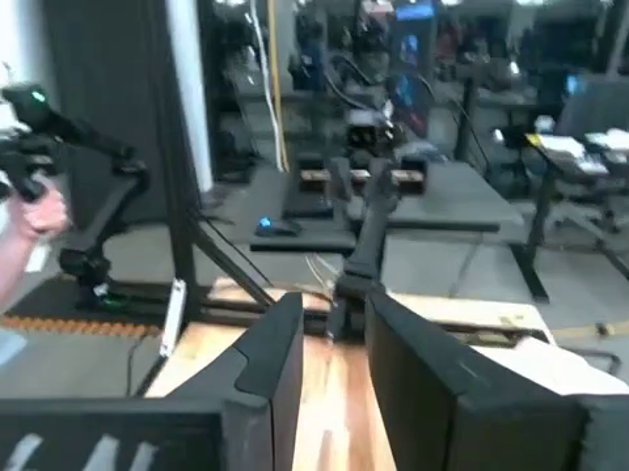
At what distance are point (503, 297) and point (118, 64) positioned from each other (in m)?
3.000

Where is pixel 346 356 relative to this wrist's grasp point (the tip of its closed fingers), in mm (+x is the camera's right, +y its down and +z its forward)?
(56, 223, 739)

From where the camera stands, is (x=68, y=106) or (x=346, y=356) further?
(x=68, y=106)

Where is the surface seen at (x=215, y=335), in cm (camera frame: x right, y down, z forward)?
(-21.1, 21.3, 89.4)

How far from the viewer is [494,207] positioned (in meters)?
1.194

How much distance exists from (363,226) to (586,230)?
3187mm

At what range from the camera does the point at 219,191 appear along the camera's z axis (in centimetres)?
395.0

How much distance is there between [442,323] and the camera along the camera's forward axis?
928mm

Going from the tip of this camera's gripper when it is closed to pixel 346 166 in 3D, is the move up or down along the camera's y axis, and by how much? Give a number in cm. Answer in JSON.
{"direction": "up", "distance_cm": 11.9}

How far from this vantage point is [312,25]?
3654mm

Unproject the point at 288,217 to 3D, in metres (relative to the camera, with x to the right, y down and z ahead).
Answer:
(-0.076, -0.052, 1.248)

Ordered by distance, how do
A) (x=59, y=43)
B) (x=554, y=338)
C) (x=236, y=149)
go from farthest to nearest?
1. (x=236, y=149)
2. (x=59, y=43)
3. (x=554, y=338)

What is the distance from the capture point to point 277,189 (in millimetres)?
1455

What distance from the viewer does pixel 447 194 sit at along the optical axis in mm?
1282

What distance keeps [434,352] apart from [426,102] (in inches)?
43.57

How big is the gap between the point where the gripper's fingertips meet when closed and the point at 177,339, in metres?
0.847

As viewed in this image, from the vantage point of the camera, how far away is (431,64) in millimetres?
1044

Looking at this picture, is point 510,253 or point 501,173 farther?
point 501,173

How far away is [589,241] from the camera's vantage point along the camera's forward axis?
3.253 meters

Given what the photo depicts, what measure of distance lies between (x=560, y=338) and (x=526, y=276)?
612 millimetres

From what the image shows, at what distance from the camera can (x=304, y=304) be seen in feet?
3.271

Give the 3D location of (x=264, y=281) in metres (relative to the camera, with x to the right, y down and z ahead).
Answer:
(-0.130, 0.119, 1.082)

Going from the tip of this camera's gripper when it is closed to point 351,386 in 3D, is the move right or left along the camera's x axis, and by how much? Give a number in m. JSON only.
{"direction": "right", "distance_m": 0.061}

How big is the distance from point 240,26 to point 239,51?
0.201 meters

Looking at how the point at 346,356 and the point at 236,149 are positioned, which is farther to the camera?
the point at 236,149

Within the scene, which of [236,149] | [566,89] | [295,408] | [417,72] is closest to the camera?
[295,408]

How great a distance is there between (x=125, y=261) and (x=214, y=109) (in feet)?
5.339
